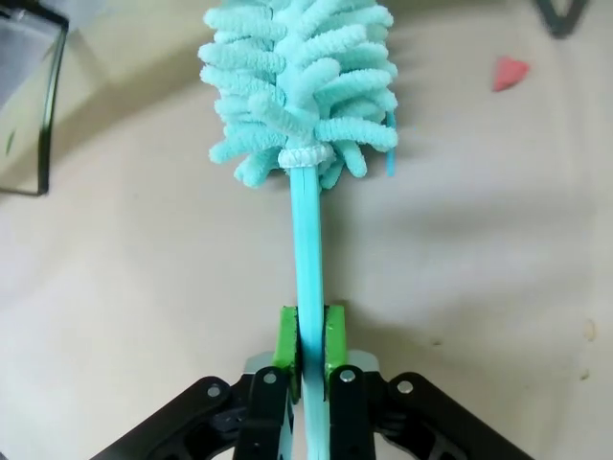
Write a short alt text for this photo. Robot gripper holding a turquoise duster
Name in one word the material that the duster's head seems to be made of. Fabric
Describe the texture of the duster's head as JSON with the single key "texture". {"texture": "fluffy"}
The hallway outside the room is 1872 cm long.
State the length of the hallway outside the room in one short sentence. The hallway is 1872 cm long.
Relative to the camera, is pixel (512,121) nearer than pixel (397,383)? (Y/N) N
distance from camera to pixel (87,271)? 231 millimeters
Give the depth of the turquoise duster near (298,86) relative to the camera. 115 millimeters
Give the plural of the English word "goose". The plural is "geese"
